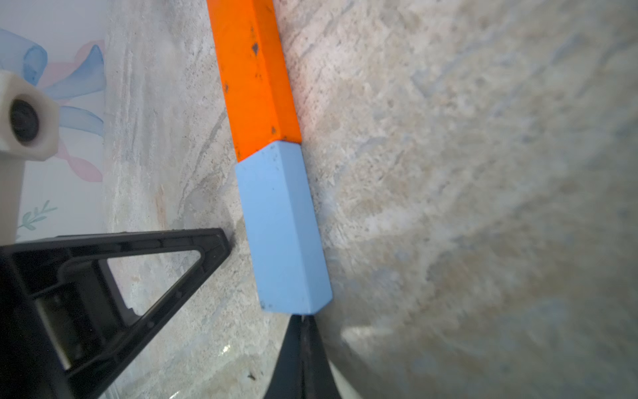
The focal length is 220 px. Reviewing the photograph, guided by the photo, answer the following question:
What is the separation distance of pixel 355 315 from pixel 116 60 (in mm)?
327

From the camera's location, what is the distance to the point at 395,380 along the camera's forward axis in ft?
0.249

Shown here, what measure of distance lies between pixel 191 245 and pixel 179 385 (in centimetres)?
14.9

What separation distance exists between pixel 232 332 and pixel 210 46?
0.159 metres

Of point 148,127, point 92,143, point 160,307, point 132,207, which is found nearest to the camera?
point 160,307

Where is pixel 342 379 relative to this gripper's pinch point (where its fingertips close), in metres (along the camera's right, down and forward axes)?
(0.015, 0.016, -0.007)

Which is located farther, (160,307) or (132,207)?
(132,207)

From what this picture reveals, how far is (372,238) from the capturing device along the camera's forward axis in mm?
78

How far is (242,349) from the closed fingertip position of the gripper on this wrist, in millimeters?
59

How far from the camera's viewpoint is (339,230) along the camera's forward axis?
3.38 inches

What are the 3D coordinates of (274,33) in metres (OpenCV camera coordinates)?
(-0.013, -0.065, 0.094)

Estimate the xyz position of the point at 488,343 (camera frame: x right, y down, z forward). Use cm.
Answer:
(5.0, 3.6, 6.0)

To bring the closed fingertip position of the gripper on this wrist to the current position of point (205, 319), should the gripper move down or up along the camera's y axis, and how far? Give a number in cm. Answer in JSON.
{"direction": "down", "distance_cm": 2.6}

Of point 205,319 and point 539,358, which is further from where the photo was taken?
point 205,319

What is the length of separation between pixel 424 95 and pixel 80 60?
1.444 feet

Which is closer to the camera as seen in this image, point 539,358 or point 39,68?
point 539,358

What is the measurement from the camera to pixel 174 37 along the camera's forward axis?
158mm

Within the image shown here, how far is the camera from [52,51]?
0.927 ft

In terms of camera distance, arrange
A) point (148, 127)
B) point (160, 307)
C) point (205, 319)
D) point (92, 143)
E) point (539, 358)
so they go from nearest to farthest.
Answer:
point (539, 358) < point (160, 307) < point (205, 319) < point (148, 127) < point (92, 143)

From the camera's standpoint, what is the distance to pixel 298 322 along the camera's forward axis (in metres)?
0.086

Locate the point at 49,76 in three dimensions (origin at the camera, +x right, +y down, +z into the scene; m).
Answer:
(-0.330, -0.149, 0.288)

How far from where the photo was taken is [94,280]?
0.103 m

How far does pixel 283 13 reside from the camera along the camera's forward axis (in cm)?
9.7

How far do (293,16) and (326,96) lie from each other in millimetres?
38

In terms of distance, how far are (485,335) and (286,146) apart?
0.081 meters

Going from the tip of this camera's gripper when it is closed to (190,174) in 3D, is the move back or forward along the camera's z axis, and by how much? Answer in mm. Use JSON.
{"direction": "forward", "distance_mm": 59}

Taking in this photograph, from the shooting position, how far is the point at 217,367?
147 millimetres
